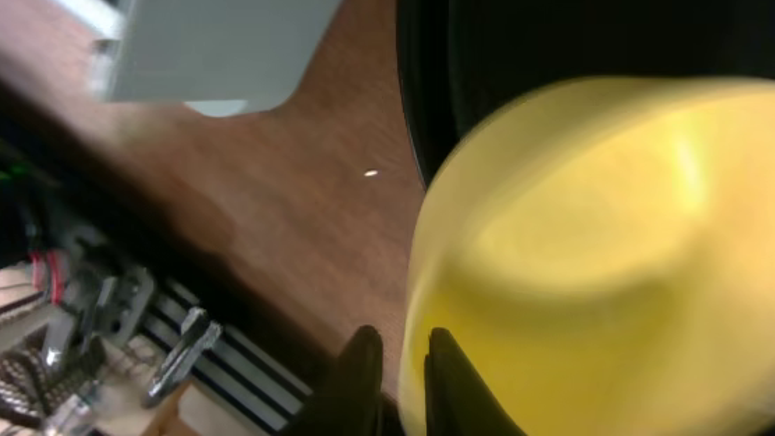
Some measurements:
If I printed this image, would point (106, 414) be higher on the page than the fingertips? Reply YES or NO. NO
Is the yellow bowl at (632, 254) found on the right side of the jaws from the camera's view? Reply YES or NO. YES
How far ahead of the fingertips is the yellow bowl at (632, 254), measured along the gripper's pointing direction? 4.2 cm
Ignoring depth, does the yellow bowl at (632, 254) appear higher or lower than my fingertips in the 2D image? higher
